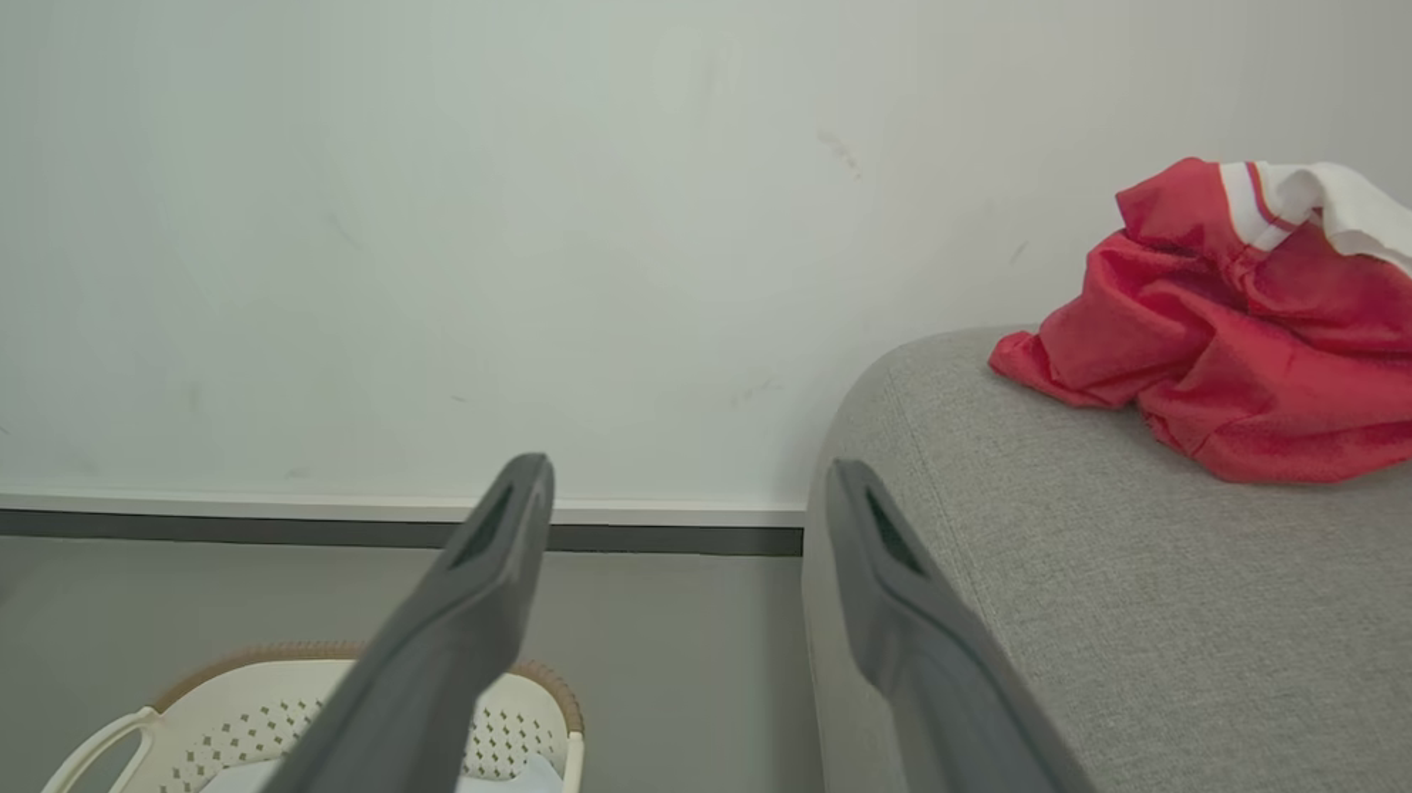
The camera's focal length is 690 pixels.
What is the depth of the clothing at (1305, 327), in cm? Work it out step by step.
Physical span ~ 12.4 cm
Endpoints: (1239, 479), (1368, 184)
Span in the image = sqrt((1368 - 1239)**2 + (479 - 184)**2) = 322 px
Distance from the camera = focal length * physical span / span in the image = 690 * 12.4 / 322 = 26.6 cm
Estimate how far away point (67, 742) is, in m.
0.592
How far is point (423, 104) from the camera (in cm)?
54.8
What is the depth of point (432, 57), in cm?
52.9
